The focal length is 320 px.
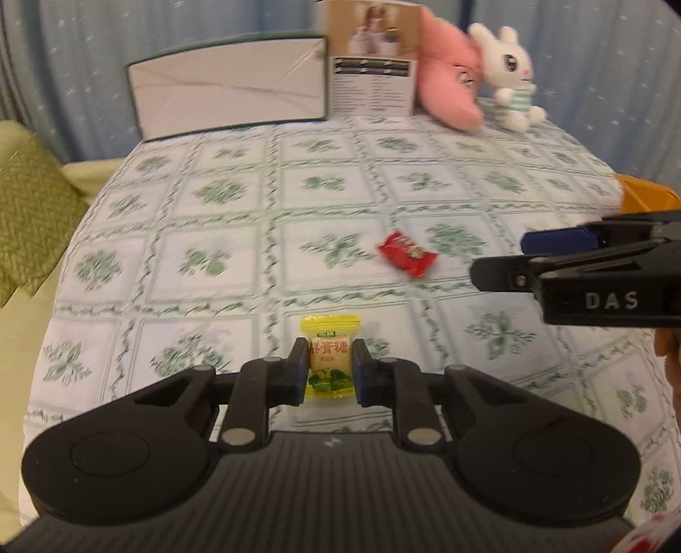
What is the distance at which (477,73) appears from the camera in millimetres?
399

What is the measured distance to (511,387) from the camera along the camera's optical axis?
76 mm

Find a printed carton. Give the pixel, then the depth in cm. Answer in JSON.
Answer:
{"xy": [375, 64], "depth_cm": 37.4}

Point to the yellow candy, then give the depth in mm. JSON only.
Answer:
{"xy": [330, 355], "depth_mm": 147}

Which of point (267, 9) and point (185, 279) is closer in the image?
point (185, 279)

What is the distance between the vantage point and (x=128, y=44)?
566 millimetres

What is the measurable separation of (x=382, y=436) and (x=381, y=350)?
0.405 feet

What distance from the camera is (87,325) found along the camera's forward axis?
180 millimetres

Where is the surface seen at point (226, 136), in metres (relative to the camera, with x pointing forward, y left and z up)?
(0.375, 0.138, 0.173)

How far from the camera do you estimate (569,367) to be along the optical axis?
6.60 inches

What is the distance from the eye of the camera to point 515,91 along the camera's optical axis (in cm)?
38.8

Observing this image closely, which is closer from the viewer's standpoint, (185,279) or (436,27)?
(185,279)

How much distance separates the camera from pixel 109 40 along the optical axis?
54.9 cm

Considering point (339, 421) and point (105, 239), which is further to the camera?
point (105, 239)

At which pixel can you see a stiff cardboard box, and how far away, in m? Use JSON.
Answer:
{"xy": [230, 85], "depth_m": 0.350}

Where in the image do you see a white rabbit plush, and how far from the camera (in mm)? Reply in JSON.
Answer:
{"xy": [511, 72], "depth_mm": 365}

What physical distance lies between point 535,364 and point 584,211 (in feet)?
0.809

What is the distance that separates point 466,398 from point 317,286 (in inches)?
5.88

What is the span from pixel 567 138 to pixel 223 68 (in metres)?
0.620

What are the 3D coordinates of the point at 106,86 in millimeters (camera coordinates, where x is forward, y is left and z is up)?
(663, 684, 553)

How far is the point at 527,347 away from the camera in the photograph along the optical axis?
181 mm

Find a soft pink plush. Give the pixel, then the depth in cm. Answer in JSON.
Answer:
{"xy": [451, 77], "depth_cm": 39.1}
